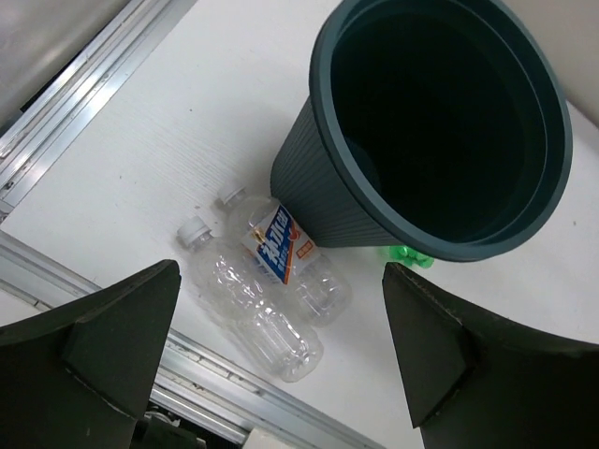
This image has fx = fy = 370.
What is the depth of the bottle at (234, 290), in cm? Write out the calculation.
Real size ≈ 20.8 cm
Opposite edges: (181, 227), (306, 374)
Size in pixels = √((306 − 181)² + (374 − 227)²) = 193 px
Distance = focal length × real size / size in pixels = 370 × 20.8 / 193 = 39.9 cm
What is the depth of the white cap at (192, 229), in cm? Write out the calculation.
Real size ≈ 3.1 cm
Opposite edges: (180, 238), (204, 221)
Size in pixels = √((204 − 180)² + (238 − 221)²) = 29 px
Distance = focal length × real size / size in pixels = 370 × 3.1 / 29 = 39.6 cm
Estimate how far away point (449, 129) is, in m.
0.396
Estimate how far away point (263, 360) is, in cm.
43.8
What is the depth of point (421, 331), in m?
0.104
